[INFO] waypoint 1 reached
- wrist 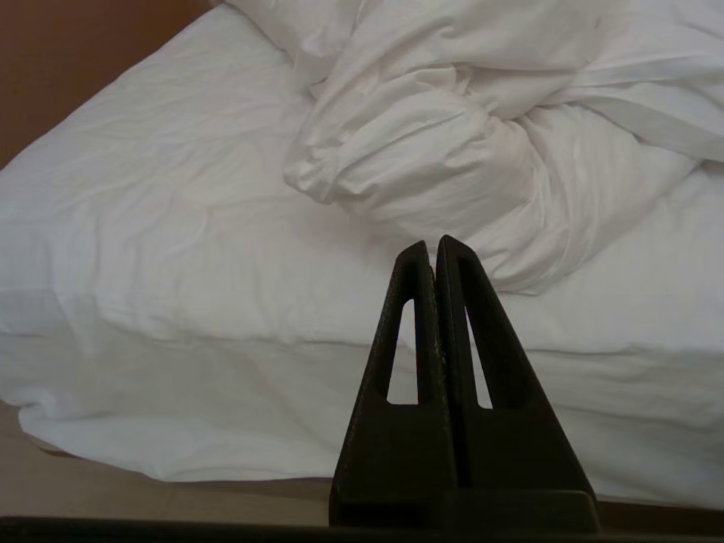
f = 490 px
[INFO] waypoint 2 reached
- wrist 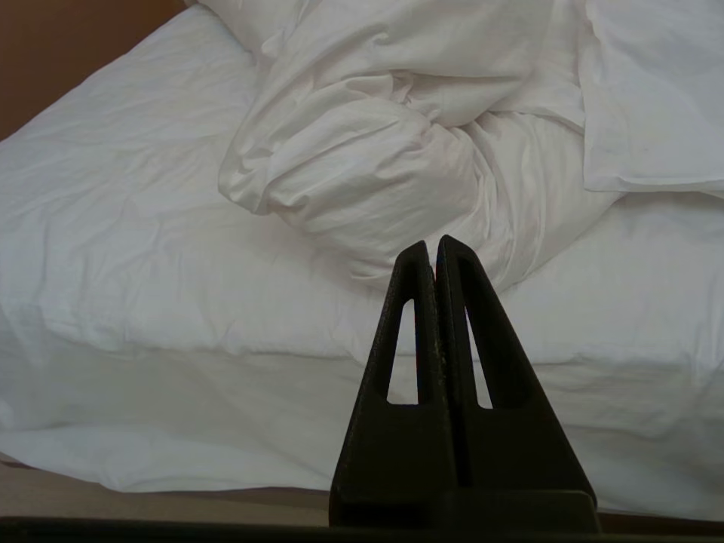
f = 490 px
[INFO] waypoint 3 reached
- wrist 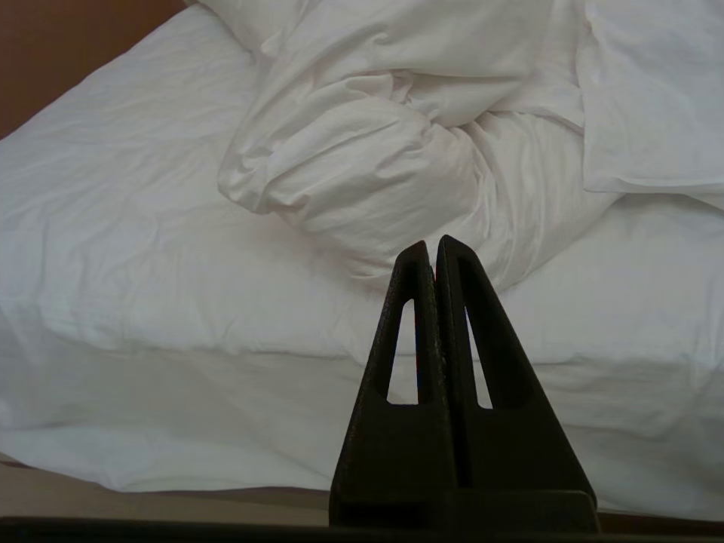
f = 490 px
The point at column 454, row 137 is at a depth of 424 mm.
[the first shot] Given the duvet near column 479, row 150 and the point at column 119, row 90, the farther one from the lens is the point at column 119, row 90.
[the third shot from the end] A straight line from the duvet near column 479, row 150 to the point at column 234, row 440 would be 456 mm long.
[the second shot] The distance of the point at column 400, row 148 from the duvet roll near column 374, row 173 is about 28 mm.
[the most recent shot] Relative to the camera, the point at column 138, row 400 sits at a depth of 567 mm.
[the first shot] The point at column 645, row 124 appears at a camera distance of 477 mm.
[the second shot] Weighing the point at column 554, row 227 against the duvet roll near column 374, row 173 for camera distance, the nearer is the duvet roll near column 374, row 173.
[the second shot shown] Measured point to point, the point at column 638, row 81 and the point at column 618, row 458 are 378 mm apart.
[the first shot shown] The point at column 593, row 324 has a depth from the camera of 435 mm.
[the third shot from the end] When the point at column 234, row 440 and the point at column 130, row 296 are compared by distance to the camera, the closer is the point at column 130, row 296.
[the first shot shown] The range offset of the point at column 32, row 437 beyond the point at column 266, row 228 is 142 mm.
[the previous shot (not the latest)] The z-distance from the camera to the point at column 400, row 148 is 359 mm.
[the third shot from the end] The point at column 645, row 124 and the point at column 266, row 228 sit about 402 mm from each other.
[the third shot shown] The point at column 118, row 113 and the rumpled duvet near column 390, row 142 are 593 mm apart.
